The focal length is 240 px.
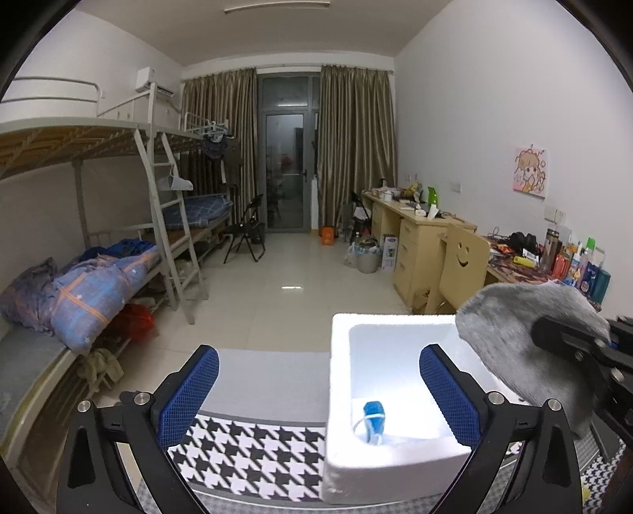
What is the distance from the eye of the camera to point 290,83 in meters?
2.88

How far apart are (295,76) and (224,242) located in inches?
111.11

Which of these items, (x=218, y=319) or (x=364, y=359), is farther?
(x=218, y=319)

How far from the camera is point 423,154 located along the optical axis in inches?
95.89

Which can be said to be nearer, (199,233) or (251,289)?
(251,289)

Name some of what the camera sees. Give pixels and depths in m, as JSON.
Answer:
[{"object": "black-and-white houndstooth cloth", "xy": [253, 455], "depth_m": 0.246}]

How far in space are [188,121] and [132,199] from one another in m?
1.62

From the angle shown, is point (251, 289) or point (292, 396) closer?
point (292, 396)

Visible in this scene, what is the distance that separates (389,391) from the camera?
0.967ft

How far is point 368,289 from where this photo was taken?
224.1cm

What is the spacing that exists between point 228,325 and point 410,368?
1631 mm

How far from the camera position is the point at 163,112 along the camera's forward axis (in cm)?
237.1

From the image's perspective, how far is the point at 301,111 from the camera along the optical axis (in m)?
3.10

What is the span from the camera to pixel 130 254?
1292 millimetres

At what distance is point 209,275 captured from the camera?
242.0 cm

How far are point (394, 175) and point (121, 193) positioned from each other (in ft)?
12.08

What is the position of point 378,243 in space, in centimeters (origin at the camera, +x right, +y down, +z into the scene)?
(65.6, -34.7, 258.3)

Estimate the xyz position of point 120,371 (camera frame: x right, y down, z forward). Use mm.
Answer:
(-1212, 588, 1031)
